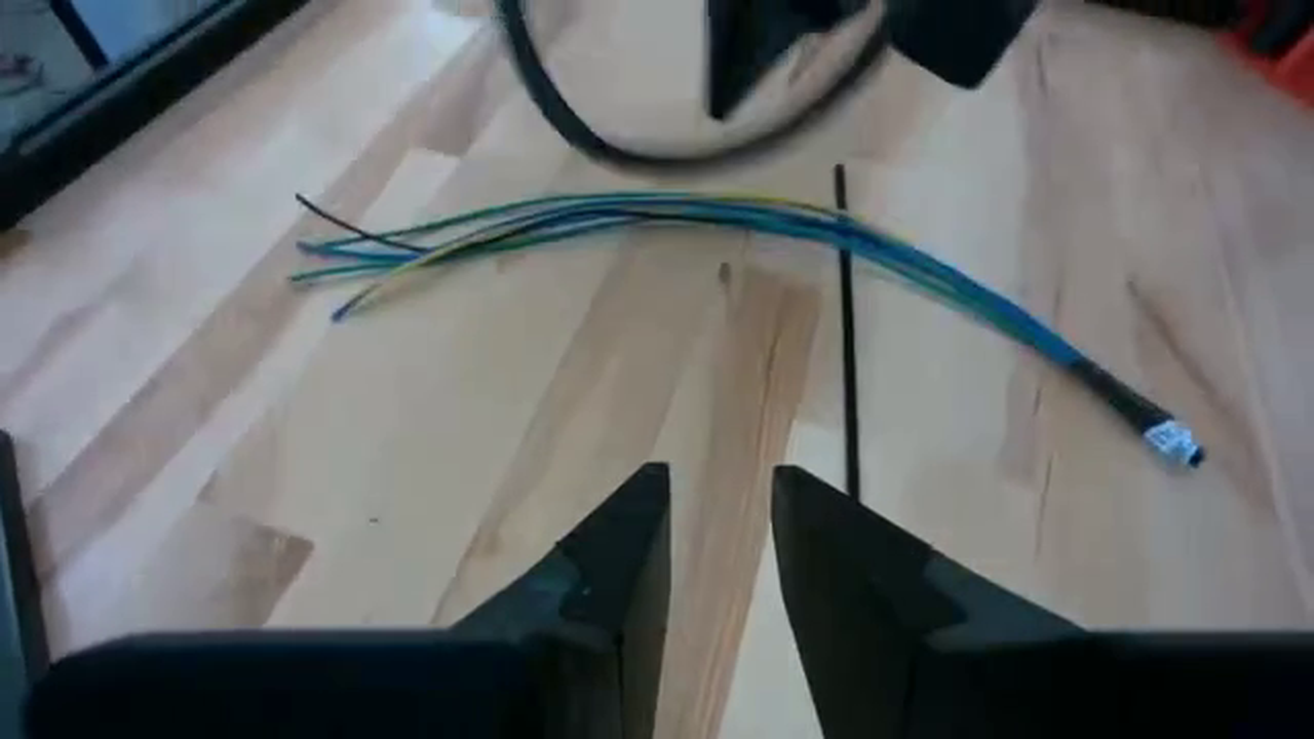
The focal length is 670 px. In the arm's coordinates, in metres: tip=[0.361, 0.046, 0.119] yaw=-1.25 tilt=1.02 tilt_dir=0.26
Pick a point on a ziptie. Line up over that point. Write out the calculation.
Ziptie: at (848, 339)
Going straight down, the gripper lands at: (657, 684)
Offset right in the image ≈ 0.082 m
Offset up in the image ≈ 0.138 m
Image right, in the arm's axes = (cos(yaw), sin(yaw)) = (cos(-1.25), sin(-1.25)) = (0.315, -0.949)
Image up, in the arm's axes = (-sin(yaw), cos(yaw)) = (0.949, 0.315)
Move = offset right · image right + offset up · image up = 0.082 · (0.315, -0.949) + 0.138 · (0.949, 0.315) = (0.157, -0.034) m
Target = tip + move = (0.361, 0.046) + (0.157, -0.034) = (0.518, 0.012) m
Distance to move = √(0.157² + (-0.034)²) = 0.161 m
Lined up before the move (within 0.02 m)? 0.161 ≥ 0.02, so no
